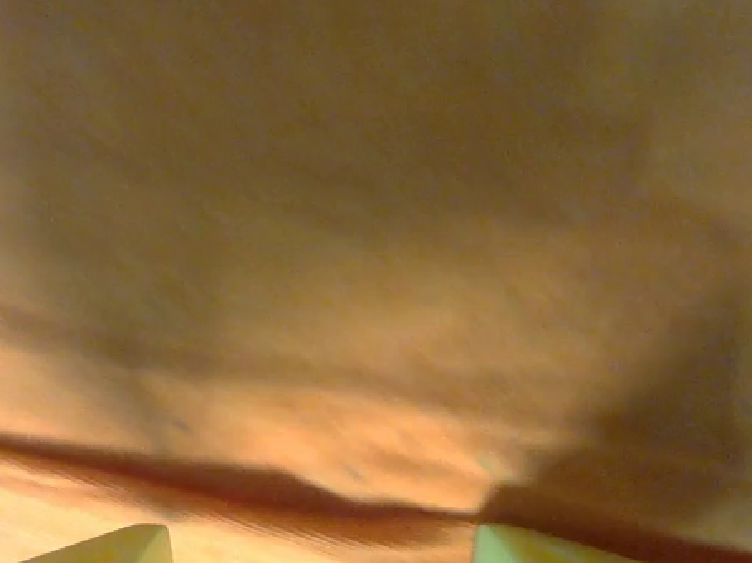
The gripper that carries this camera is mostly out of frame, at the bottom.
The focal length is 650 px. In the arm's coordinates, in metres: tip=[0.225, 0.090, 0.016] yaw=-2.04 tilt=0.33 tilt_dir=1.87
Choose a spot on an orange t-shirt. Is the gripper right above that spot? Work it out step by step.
Orange t-shirt: pixel (310, 159)
Going straight down, the gripper lands at: (333, 511)
Gap right in the picture ≈ -0.003 m
Gap up in the picture ≈ 0.058 m
Picture right, in the arm's axes = (cos(yaw), sin(yaw)) = (cos(-2.04), sin(-2.04)) = (-0.452, -0.892)
Picture up, in the arm's axes = (-sin(yaw), cos(yaw)) = (0.892, -0.452)
Move = gap right × picture right + gap up × picture up = -0.003 × (-0.452, -0.892) + 0.058 × (0.892, -0.452) = (0.053, -0.024) m
New position = tip + move = (0.225, 0.090) + (0.053, -0.024) = (0.278, 0.066) m
Distance to move = √(0.053² + (-0.024)²) = 0.058 m
Lined up (within 0.02 m)? 0.058 ≥ 0.02, so no
